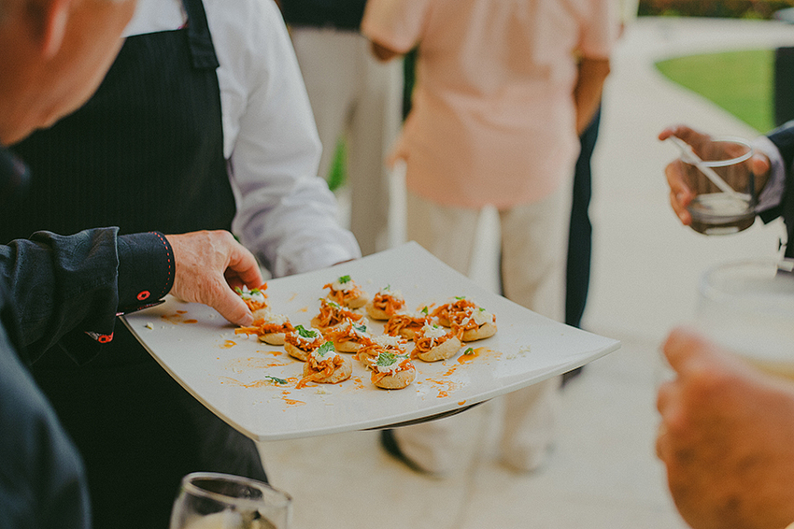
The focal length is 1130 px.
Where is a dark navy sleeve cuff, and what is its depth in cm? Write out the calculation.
Location: (144, 269)
Opposite edges: (135, 308), (151, 232)
Apparent span = √((151 − 135)² + (308 − 232)²) = 78 px
Actual span ≈ 6.7 cm
Distance from the camera = focal length × actual span / apparent span = 1130 × 6.7 / 78 = 97.1 cm
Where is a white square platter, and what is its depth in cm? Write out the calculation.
Location: (354, 400)
Opposite edges: (160, 363), (619, 344)
Apparent span = √((619 − 160)² + (363 − 344)²) = 459 px
Actual span ≈ 40.1 cm
Distance from the camera = focal length × actual span / apparent span = 1130 × 40.1 / 459 = 98.7 cm
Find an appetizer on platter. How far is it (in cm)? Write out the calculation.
Location: (466, 319)
Opposite edges: (436, 308), (495, 330)
Apparent span = √((495 − 436)² + (330 − 308)²) = 63 px
Actual span ≈ 5.7 cm
Distance from the camera = focal length × actual span / apparent span = 1130 × 5.7 / 63 = 102.2 cm
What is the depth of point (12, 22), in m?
0.673
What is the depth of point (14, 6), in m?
0.670
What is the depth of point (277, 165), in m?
1.135
